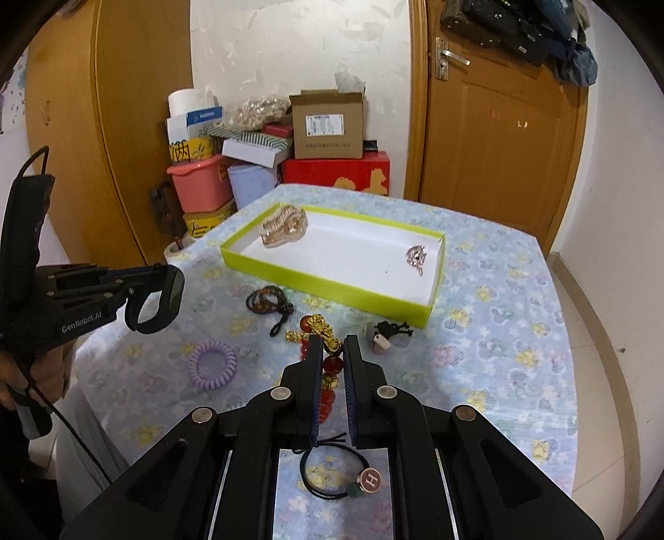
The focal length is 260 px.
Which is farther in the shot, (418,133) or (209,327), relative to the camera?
(418,133)

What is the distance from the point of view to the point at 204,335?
0.250 metres

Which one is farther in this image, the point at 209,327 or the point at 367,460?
the point at 209,327

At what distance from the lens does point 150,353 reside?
226 mm

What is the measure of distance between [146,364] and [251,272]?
176 mm

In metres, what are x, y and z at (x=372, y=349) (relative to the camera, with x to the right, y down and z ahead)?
(0.039, 0.067, 0.232)

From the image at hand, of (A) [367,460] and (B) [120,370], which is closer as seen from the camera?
(A) [367,460]

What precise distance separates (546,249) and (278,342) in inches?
59.39

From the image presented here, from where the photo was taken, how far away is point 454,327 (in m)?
0.247

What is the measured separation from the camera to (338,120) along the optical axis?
749 millimetres

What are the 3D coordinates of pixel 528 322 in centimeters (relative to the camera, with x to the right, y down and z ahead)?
(24.3, 5.4, 24.1)

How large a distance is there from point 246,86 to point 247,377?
1.110m

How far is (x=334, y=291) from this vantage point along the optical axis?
27.0cm

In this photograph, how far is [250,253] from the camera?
364mm

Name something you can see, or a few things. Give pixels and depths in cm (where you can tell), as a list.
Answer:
- purple coil hair tie [212,364]
- small black-bowed clip [386,335]: 24.0 cm
- dark bead necklace [268,301]

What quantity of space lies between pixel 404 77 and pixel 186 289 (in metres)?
1.005

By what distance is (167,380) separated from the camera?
0.203 meters

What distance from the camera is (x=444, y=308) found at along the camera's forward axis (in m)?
0.271
